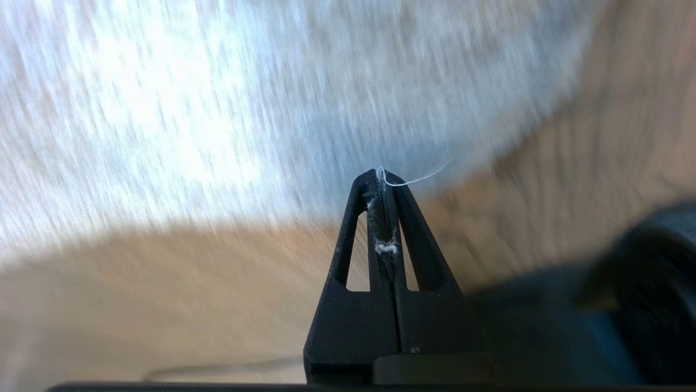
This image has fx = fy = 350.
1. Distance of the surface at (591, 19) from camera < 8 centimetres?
no
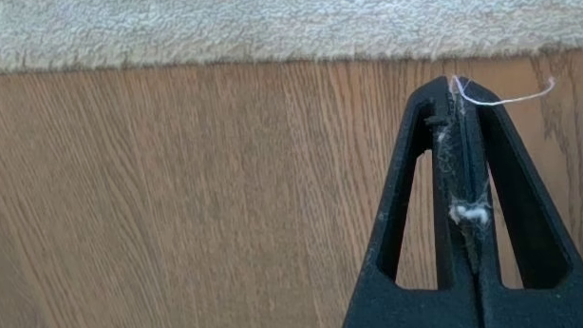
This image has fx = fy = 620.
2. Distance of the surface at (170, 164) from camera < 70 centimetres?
yes
